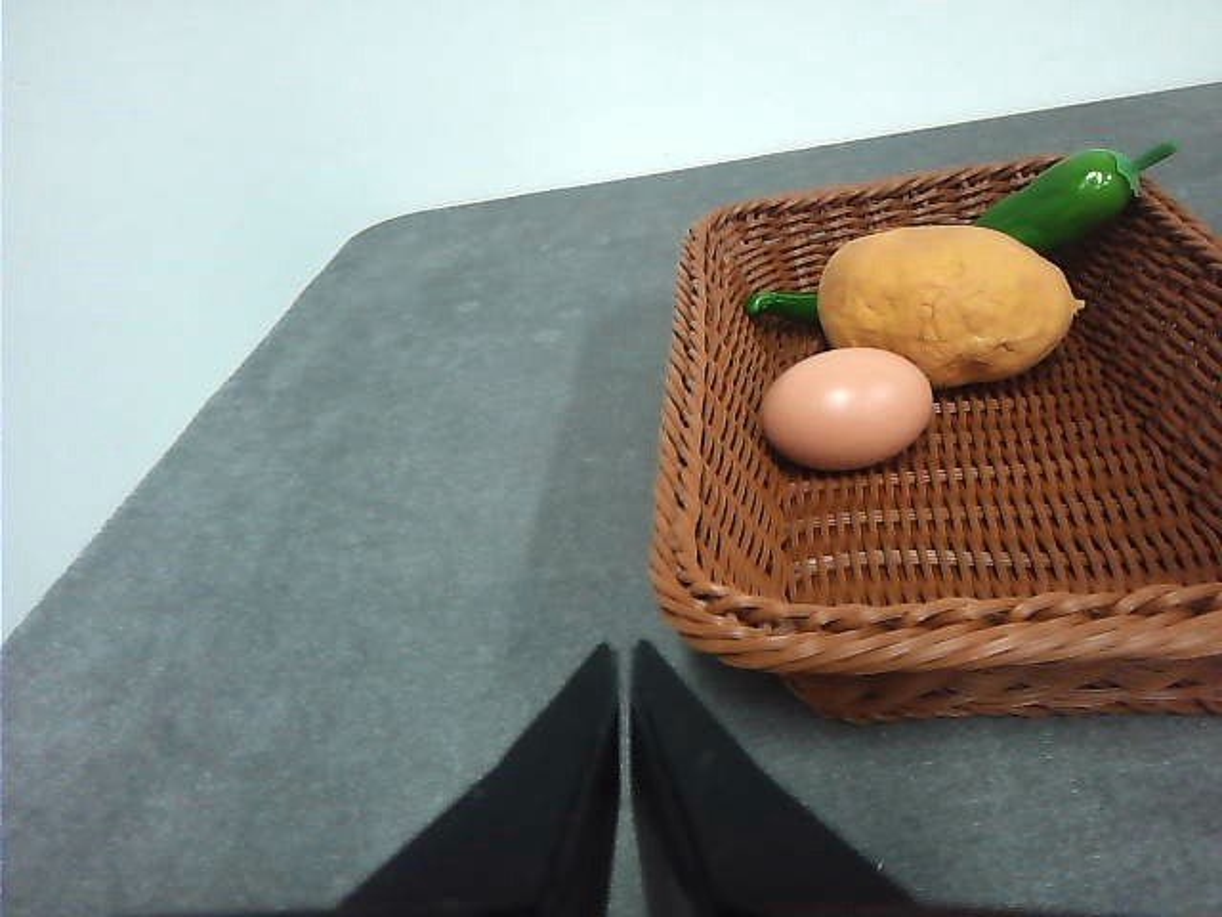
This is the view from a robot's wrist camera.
teleop here, will the pale egg fit between the pads at 1 inch open?
A: No
B: Yes
A
Given the green pepper and the pale egg, return the one closer to the camera.
A: the pale egg
B: the green pepper
A
Which of the orange lumpy fruit or the wicker basket is the shorter distance from the camera?
A: the wicker basket
B: the orange lumpy fruit
A
